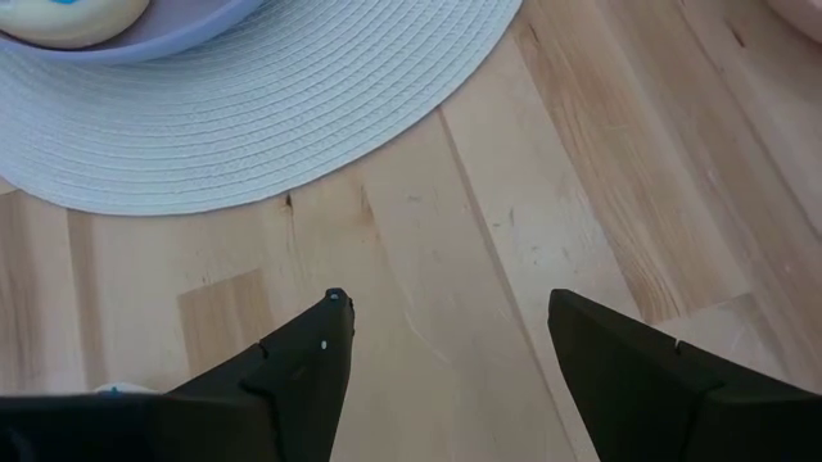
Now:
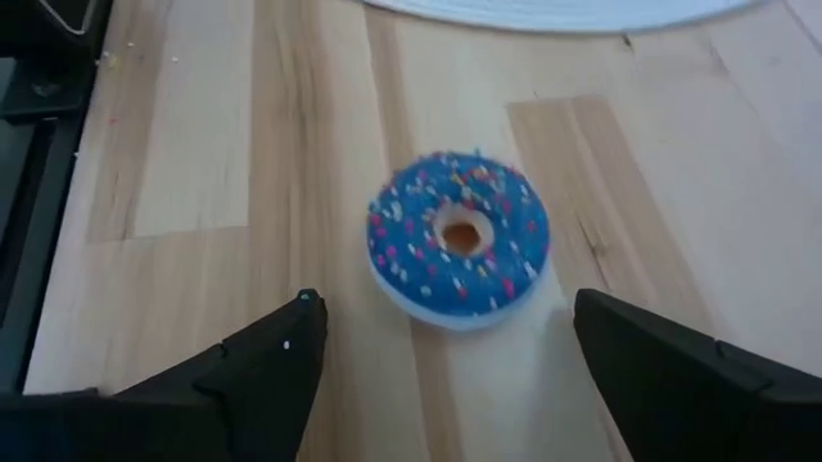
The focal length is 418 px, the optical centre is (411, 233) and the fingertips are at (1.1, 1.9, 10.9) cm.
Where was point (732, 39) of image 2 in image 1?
[381, 176]
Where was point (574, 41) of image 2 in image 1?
[242, 212]
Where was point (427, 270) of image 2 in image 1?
out of view
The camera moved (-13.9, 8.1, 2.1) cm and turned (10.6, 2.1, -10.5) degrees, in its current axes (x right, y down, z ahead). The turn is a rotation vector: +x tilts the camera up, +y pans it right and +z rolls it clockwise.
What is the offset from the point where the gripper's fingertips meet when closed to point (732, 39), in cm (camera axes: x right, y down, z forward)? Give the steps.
In image 1: (381, 176)
Lens distortion: small
Corrected for the turn = (381, 176) rotated by (-10.6, -2.1, 10.5) degrees = (370, 247)
Parallax in x = 370 - 732 = -362 px
Pixels from centre = 370 - 411 = -41 px
Depth = (focal length * move right - pixels from centre * move ahead) / parallax = (418 * (-13.9) - (-41) * 2.1) / (-362) = (-5810.2 - (-86.1)) / (-362) = -5724.1 / (-362) = 15.8 cm
Right of the camera ≈ 12.3 cm
Down from the camera ≈ -7.4 cm
Offset = (right, down, depth) - fingertips = (12.3, -7.4, 15.8) - (1.1, 1.9, 10.9) = (11.2, -9.3, 4.9) cm
Would closing now pinch that exact spot? no
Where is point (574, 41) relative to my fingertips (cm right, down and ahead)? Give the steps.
In image 1: (242, 212)
Lens distortion: small
Corrected for the turn = (242, 212) rotated by (-10.6, -2.1, 10.5) degrees = (223, 257)
Parallax in x = 223 - 574 = -351 px
Pixels from centre = 223 - 411 = -188 px
Depth = (focal length * move right - pixels from centre * move ahead) / parallax = (418 * (-13.9) - (-188) * 2.1) / (-351) = (-5810.2 - (-394.8)) / (-351) = -5415.4 / (-351) = 15.4 cm
Right of the camera = (x - centre x) * depth / focal length = (574 - 411) * 15.4 / 418 = 6.0 cm
Down from the camera = (y - centre y) * depth / focal length = (41 - 233) * 15.4 / 418 = -7.1 cm
Offset = (right, down, depth) - fingertips = (6.0, -7.1, 15.4) - (1.1, 1.9, 10.9) = (4.9, -9.0, 4.5) cm
Would closing now pinch that exact spot? no
